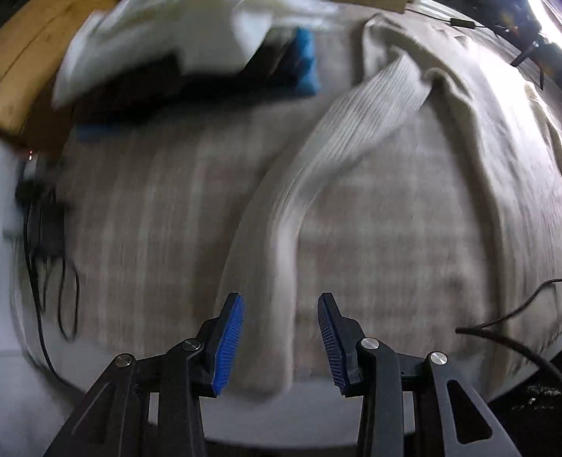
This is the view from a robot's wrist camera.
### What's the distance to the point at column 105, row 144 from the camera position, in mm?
206mm.

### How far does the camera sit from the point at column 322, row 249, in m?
0.167m.

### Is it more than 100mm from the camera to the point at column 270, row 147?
Yes.

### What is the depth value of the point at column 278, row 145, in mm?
189mm.

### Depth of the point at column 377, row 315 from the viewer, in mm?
154mm.

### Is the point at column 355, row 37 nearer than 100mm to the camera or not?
No.

